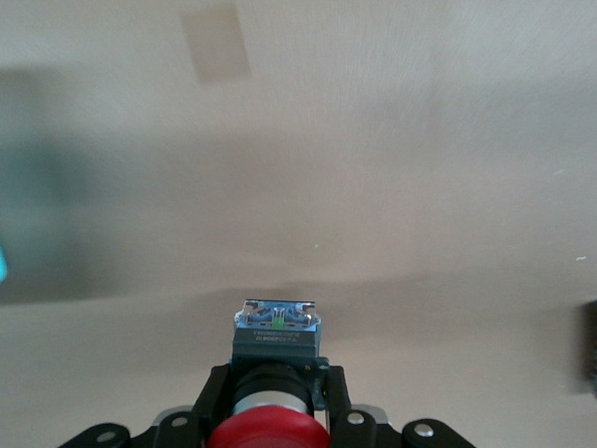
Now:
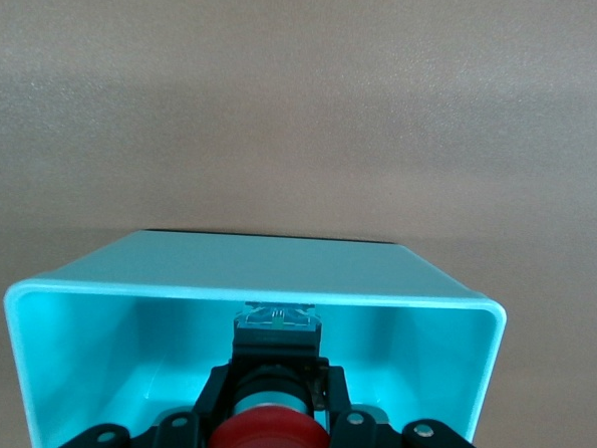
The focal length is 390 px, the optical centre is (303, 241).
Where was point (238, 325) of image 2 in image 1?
moved
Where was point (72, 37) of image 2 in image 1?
out of view
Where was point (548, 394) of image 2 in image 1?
[202, 253]
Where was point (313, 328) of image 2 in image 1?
moved
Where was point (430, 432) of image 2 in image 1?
on the gripper
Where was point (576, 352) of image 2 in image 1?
[210, 195]
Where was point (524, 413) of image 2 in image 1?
[185, 280]
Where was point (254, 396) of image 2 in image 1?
moved
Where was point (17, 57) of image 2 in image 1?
out of view
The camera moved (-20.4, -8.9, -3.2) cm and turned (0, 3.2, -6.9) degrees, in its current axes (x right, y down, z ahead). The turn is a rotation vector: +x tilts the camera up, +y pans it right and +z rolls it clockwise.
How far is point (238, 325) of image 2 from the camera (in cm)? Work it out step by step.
In image 1: it moved, so can't triangulate
Estimated depth: about 14.9 cm
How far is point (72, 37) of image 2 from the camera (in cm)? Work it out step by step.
In image 1: out of view, so can't triangulate
Estimated depth: about 15.1 cm
